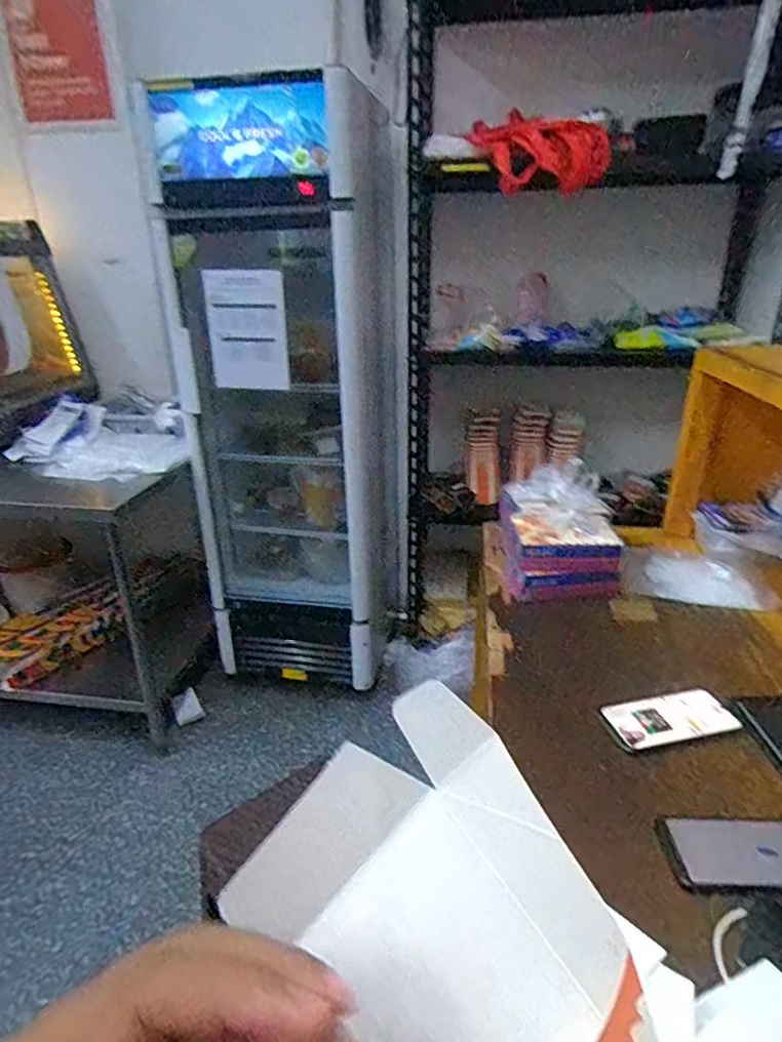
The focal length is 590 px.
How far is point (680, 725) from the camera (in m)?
0.76
